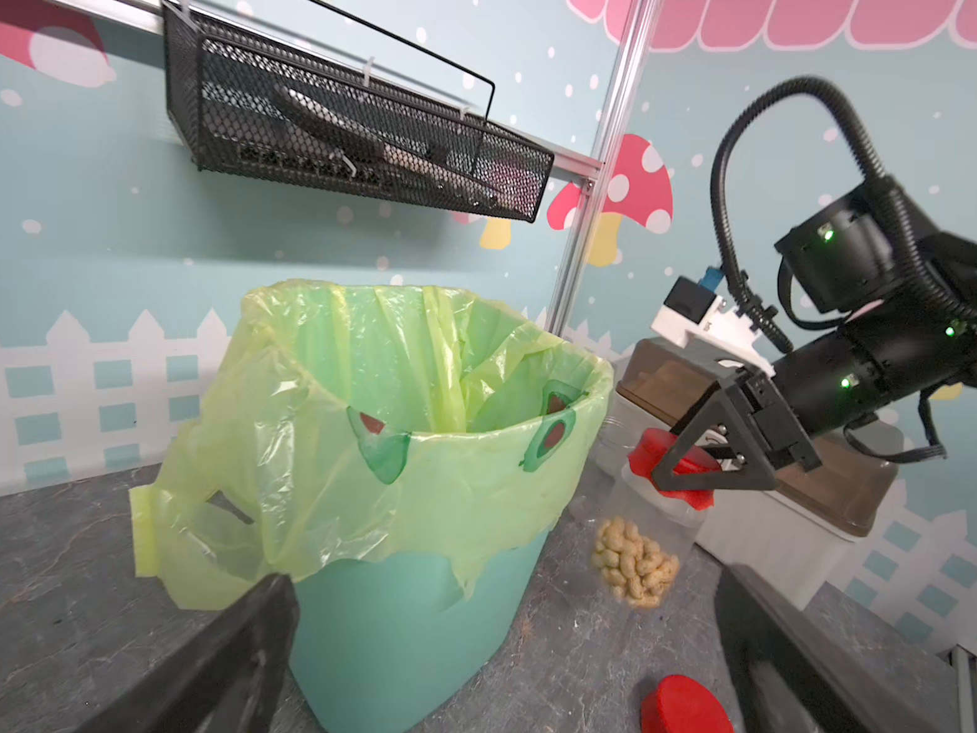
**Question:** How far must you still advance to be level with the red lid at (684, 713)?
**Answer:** about 120 mm

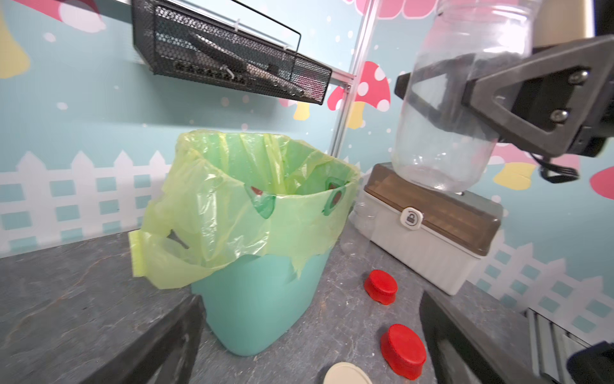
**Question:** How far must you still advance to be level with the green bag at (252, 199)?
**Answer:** about 104 mm

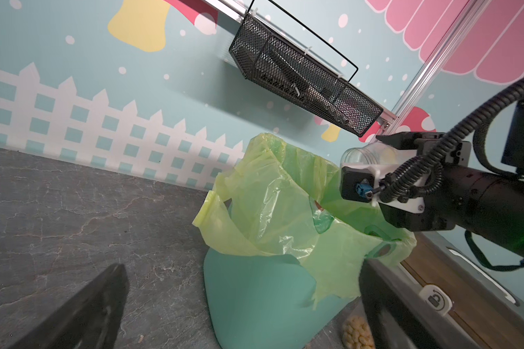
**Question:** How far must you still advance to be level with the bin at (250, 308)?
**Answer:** about 114 mm

